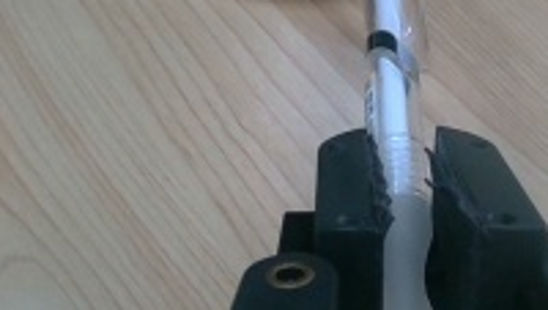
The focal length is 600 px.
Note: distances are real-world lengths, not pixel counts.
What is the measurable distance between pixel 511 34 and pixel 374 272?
13.7cm

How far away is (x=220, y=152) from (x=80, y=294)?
0.054 m

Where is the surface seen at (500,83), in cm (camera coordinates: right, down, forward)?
(6.9, -2.2, 17.4)

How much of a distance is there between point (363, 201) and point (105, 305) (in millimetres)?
109

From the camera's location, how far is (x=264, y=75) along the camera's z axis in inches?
7.63

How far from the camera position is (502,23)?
18.5 centimetres

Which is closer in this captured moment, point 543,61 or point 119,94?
point 543,61

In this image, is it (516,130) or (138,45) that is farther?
(138,45)

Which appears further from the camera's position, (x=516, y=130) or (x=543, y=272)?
(x=516, y=130)

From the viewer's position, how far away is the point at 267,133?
0.182 metres

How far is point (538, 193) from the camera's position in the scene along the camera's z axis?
15.5 cm

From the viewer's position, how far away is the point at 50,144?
19.7 centimetres

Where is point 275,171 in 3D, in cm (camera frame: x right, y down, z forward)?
(0.1, 0.5, 17.5)

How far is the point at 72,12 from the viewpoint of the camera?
0.225m

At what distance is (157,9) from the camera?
0.218 m

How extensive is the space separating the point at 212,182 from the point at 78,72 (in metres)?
0.068

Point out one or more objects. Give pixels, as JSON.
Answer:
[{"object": "clear pen", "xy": [393, 91]}]

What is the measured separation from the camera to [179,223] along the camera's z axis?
0.173 meters
